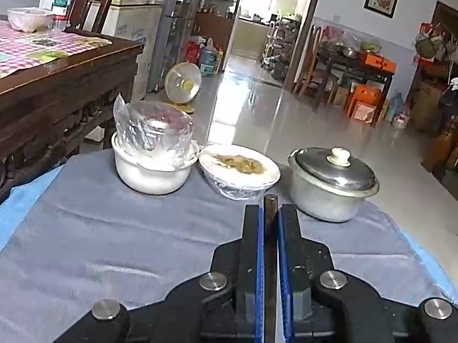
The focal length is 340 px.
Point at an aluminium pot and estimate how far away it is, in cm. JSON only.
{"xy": [331, 185], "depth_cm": 69.2}
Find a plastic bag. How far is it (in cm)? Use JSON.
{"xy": [152, 132], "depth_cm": 59.9}
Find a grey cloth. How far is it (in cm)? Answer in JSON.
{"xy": [91, 240], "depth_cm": 46.8}
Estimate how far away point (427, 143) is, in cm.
426.6
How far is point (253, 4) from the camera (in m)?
4.857
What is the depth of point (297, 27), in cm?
493.0
